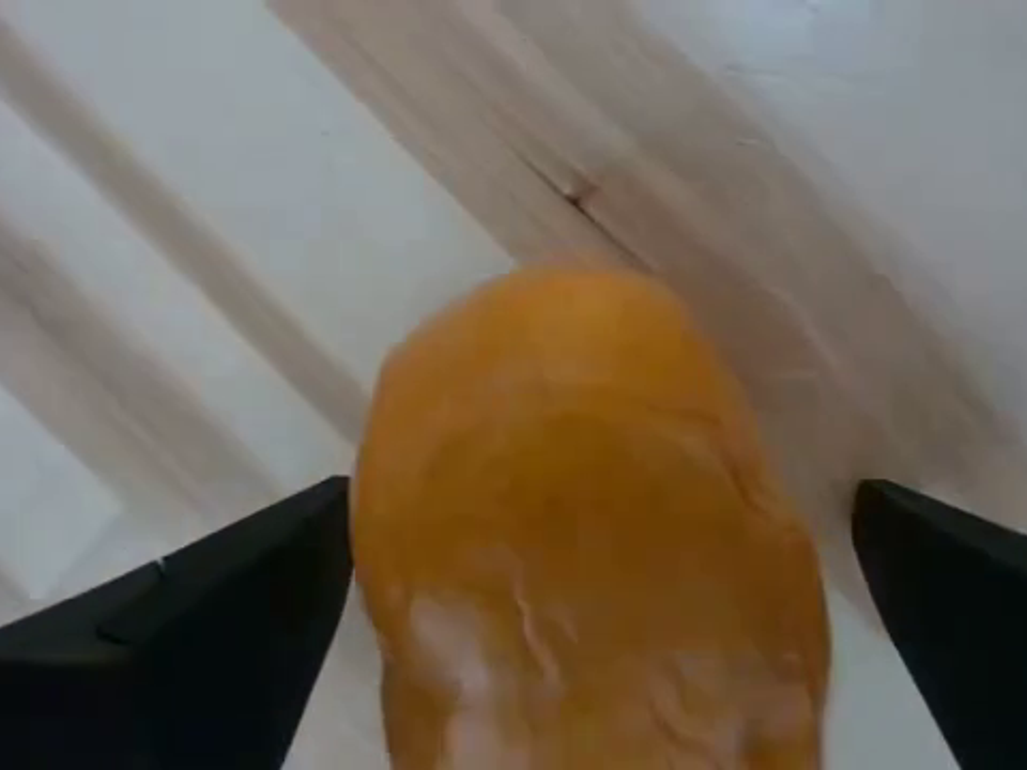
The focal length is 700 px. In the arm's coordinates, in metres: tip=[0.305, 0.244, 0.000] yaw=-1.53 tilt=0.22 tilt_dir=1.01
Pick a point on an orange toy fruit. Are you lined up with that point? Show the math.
Orange toy fruit: pixel (587, 533)
Going straight down, the gripper lands at: (613, 508)
Error right in the picture ≈ -0.001 m
Error up in the picture ≈ 0.011 m, ignoring height (the point only appears below the landing spot because of the viewpoint)
Picture right, in the arm's axes = (cos(yaw), sin(yaw)) = (cos(-1.53), sin(-1.53)) = (0.041, -0.999)
Picture up, in the arm's axes = (-sin(yaw), cos(yaw)) = (0.999, 0.041)
Move = error right × picture right + error up × picture up = -0.001 × (0.041, -0.999) + 0.011 × (0.999, 0.041) = (0.011, 0.001) m
Goal = tip + move = (0.305, 0.244) + (0.011, 0.001) = (0.316, 0.245) m
Length of the move = √(0.011² + 0.001²) = 0.011 m
Lined up (within 0.02 m)? 0.011 < 0.02, so yes
